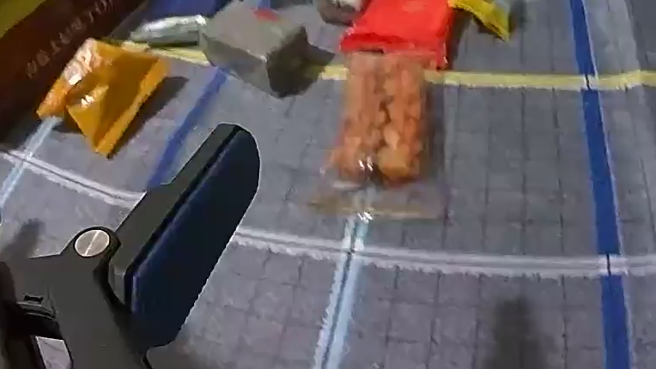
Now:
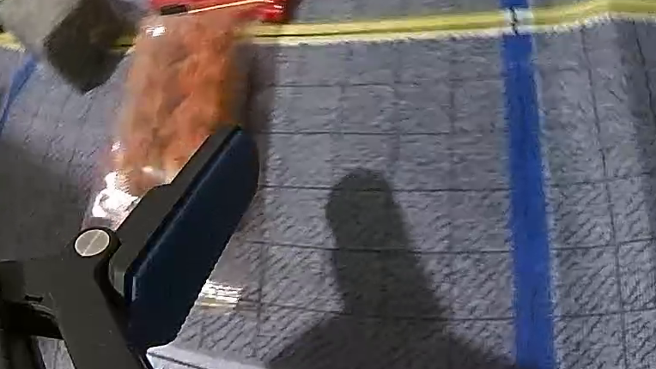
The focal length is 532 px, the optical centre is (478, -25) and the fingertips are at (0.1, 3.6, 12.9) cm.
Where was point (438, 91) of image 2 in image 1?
[546, 113]
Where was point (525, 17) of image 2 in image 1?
[594, 80]
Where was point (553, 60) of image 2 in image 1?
[610, 102]
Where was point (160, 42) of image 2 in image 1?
[370, 71]
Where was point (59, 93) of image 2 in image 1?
[256, 97]
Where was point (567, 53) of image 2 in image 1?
[618, 99]
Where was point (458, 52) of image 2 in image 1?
[556, 95]
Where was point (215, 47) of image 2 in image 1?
[414, 78]
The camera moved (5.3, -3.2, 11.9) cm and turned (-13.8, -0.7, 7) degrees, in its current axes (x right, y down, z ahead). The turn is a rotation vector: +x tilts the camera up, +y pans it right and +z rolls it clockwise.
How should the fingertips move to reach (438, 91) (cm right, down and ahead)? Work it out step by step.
Same point in image 1: (546, 113)
Lens distortion: small
With the camera's turn undone = (546, 113) rotated by (13.8, 0.7, -7) degrees = (559, -27)
Parallax in x = 559 − 438 = 121 px
Pixels from centre = 559 − 478 = 81 px
Depth = (focal length × move right − pixels from centre × move ahead) / parallax = (532 × 5.3 − 81 × 11.9) / 121 = (2819.6 − 963.9) / 121 = 1855.7 / 121 = 15.3 cm
Right of the camera = (x − centre x) × depth / focal length = (438 − 478) × 15.3 / 532 = -1.2 cm
Down from the camera = (y − centre y) × depth / focal length = (91 − (-25)) × 15.3 / 532 = 3.3 cm
From the fingertips = (right, down, depth) − fingertips = (-1.2, 3.3, 15.3) − (0.1, 3.6, 12.9) = (-1.3, -0.3, 2.4) cm
Between the fingers? no
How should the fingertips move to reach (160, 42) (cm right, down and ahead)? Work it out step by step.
Same point in image 1: (370, 71)
Lens distortion: too large to triangulate
Depth ≈ 14.7 cm
Right of the camera ≈ -10.2 cm
Down from the camera ≈ 2.2 cm
From the fingertips = (right, down, depth) − fingertips = (-10.2, 2.2, 14.7) − (0.1, 3.6, 12.9) = (-10.3, -1.4, 1.8) cm
Between the fingers? no
